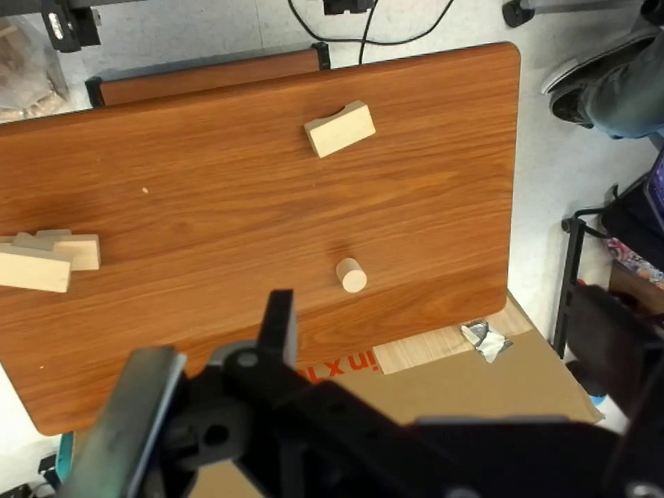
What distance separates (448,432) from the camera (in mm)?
93

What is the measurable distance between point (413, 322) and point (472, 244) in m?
0.122

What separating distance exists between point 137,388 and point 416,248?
50.0 centimetres

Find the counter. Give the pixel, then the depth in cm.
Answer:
[217,215], 50.9 cm

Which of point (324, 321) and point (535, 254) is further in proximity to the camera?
point (535, 254)

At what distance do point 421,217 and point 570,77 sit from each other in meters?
1.024

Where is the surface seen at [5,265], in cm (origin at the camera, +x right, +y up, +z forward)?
(-25.0, -1.3, 39.8)

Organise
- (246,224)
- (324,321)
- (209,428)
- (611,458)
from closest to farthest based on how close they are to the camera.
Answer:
(611,458) → (209,428) → (246,224) → (324,321)

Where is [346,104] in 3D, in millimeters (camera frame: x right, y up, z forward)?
(15, 140, 492)

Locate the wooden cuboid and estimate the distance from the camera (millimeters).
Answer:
(27, 269), 403 millimeters

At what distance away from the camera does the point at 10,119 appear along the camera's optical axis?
3.366 feet

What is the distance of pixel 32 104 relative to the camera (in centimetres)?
103.5

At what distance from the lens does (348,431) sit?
84 millimetres

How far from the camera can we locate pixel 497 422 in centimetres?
9.5

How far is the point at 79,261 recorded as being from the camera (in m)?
0.447

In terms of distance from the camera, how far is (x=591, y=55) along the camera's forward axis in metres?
1.336

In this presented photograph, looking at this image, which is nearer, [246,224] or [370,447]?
[370,447]

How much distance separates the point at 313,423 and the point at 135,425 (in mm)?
33

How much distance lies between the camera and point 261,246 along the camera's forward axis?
1.755ft
